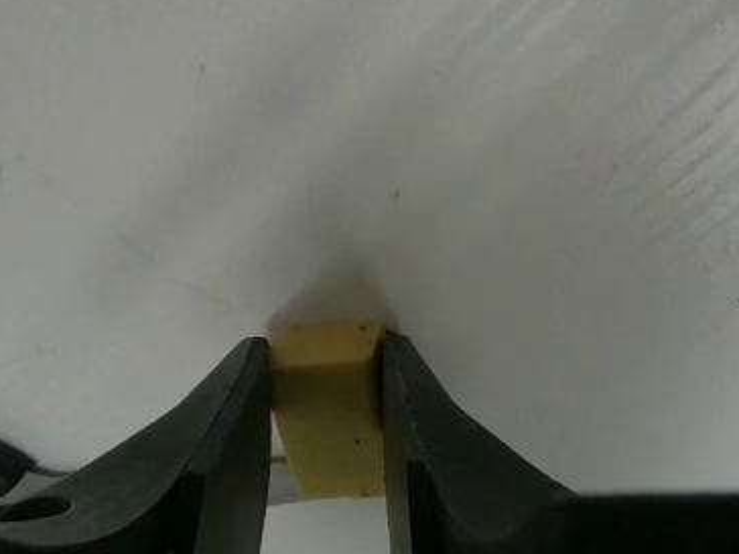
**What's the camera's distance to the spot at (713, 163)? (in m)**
About 0.127 meters from the camera.

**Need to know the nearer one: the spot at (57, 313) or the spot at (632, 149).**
The nearer one is the spot at (632, 149).

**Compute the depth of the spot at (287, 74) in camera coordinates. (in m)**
Roughly 0.130 meters.

